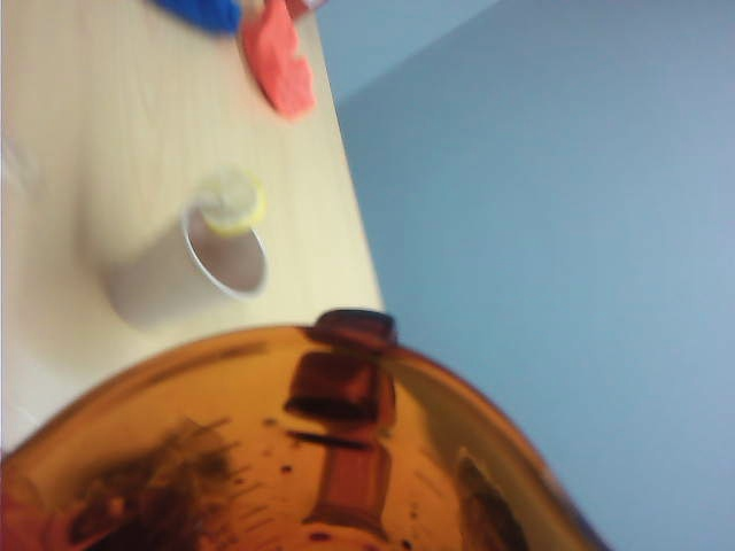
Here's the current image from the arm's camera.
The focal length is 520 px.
- If I'm looking through this camera, how far away is pixel [596, 302]? Use meters.
- Measured from the camera, pixel [596, 302] is 1.65 m away.
- What is the distance between pixel [487, 113] and pixel [596, 302], measured point to point? Use meters.
- In the real scene, pixel [487, 113] and pixel [596, 302] are separated by 0.89 m, point to point.
- ok so pixel [271, 113] and pixel [487, 113], which one is further away from the camera in this shot
- Of the two, pixel [271, 113] and pixel [487, 113], the farther is pixel [487, 113].
- Would you say pixel [470, 256] lies more than 1 m from where the camera is? True or false?
- True
- Could you estimate how much farther pixel [458, 203] is from the camera than pixel [658, 444]? Use meters.
- The depth of pixel [458, 203] exceeds that of pixel [658, 444] by 0.58 m.
- If you stretched a string from pixel [658, 444] straight to pixel [594, 157], how long would it be? Use meters.
- The direct distance between pixel [658, 444] and pixel [594, 157] works out to 0.94 m.
- what is distance of pixel [594, 157] to the camera
Use meters.
- The distance between the camera and pixel [594, 157] comes out to 1.80 m.
- Q: distance between pixel [458, 203] and pixel [470, 256]? Use meters.
- The straight-line distance between pixel [458, 203] and pixel [470, 256] is 0.23 m.
